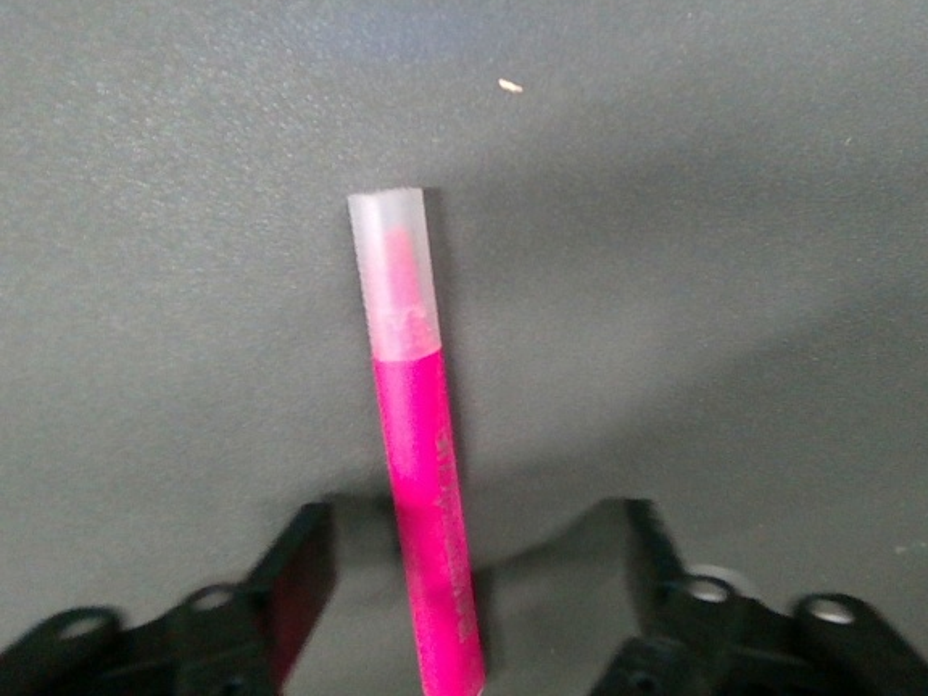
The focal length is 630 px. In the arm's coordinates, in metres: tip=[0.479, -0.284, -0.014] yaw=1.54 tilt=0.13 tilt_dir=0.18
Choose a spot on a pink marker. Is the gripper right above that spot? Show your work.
Pink marker: pixel (389, 219)
Where the gripper would land: (481, 552)
Gap right in the picture ≈ -0.017 m
Gap up in the picture ≈ 0.089 m
Picture right, in the arm's axes = (cos(yaw), sin(yaw)) = (cos(1.54), sin(1.54)) = (0.031, 1.000)
Picture up, in the arm's axes = (-sin(yaw), cos(yaw)) = (-1.000, 0.031)
Move = gap right × picture right + gap up × picture up = -0.017 × (0.031, 1.000) + 0.089 × (-1.000, 0.031) = (-0.090, -0.014) m
Goal = tip + move = (0.479, -0.284) + (-0.090, -0.014) = (0.389, -0.298) m
Distance to move = √((-0.090)² + (-0.014)²) = 0.091 m
Lined up (within 0.02 m)? 0.091 ≥ 0.02, so no
